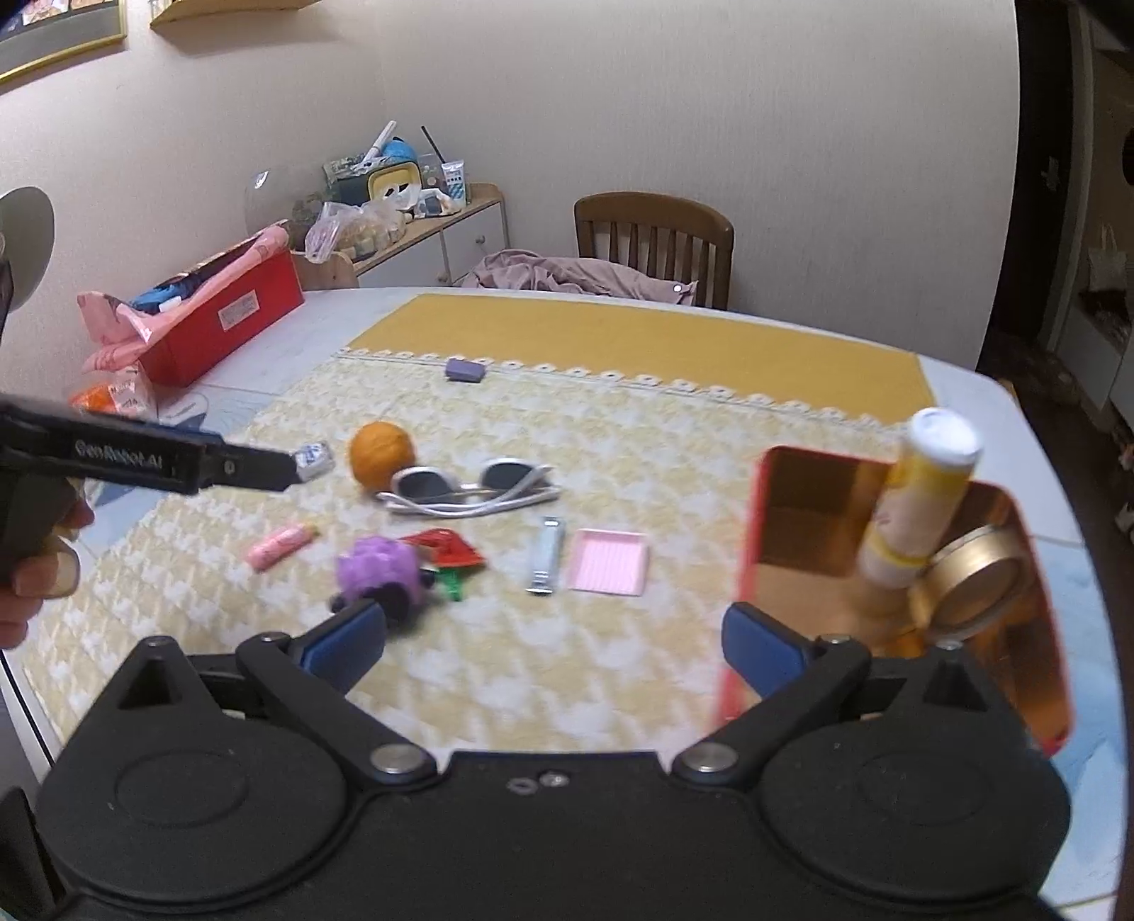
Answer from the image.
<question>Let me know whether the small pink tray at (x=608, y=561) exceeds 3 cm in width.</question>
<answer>yes</answer>
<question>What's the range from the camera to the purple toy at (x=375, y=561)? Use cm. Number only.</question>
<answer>28.8</answer>
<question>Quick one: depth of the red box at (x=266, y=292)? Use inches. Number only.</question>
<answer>28.9</answer>
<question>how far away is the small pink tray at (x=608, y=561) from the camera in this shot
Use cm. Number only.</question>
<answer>32.8</answer>
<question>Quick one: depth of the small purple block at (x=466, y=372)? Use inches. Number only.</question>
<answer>20.3</answer>
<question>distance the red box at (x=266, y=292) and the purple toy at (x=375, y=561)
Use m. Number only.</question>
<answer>0.683</answer>
